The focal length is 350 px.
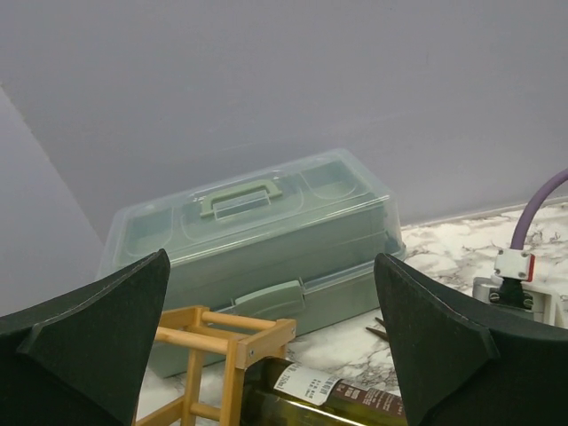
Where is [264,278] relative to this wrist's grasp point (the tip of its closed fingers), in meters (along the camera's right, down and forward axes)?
(-0.023, 0.063, 0.321)

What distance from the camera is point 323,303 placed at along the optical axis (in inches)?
20.15

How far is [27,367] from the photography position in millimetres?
68

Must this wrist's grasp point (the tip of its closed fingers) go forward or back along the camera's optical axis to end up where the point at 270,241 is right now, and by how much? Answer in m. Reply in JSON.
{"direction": "forward", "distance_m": 0.298}

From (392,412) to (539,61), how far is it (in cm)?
62.2

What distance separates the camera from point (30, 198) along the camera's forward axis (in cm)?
53.4

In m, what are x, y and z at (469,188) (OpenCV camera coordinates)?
(0.372, -0.058, 0.702)

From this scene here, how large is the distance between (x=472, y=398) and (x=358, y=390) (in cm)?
22.4

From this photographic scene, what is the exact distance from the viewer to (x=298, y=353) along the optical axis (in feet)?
1.739

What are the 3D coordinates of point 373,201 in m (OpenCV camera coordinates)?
(0.115, -0.022, 0.466)

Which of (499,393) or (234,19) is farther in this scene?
(234,19)

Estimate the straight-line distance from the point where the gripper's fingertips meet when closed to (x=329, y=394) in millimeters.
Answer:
179

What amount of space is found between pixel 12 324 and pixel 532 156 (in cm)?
81.7

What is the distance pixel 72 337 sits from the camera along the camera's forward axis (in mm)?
82

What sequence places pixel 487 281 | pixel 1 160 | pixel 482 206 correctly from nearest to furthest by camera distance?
1. pixel 487 281
2. pixel 1 160
3. pixel 482 206

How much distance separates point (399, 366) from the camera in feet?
0.388

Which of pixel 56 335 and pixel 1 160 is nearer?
pixel 56 335

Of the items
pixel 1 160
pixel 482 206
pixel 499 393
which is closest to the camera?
pixel 499 393

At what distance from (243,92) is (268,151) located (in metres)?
0.110

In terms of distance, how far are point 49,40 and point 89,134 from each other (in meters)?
0.144

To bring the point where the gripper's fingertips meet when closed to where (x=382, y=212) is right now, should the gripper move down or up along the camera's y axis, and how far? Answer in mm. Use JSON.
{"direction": "up", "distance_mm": 25}

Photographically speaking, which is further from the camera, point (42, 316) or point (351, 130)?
point (351, 130)

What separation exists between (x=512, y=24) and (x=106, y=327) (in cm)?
68.8

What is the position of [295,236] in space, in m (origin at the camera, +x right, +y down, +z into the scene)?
(0.012, 0.025, 0.453)

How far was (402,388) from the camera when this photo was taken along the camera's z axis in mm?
116

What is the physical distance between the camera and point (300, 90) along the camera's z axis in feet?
1.881

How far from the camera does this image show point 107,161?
0.611 m
